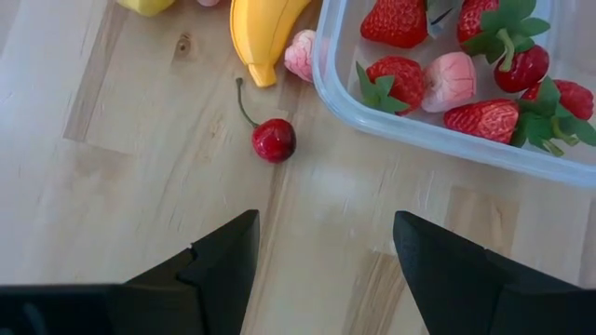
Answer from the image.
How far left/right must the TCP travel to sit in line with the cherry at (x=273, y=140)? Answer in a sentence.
To be in line with the cherry at (x=273, y=140), the fingertips should slide 2.4 cm left.
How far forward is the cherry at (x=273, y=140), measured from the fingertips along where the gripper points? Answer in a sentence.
The remaining forward travel before the fingers are even with the cherry at (x=273, y=140) is 5.5 cm.
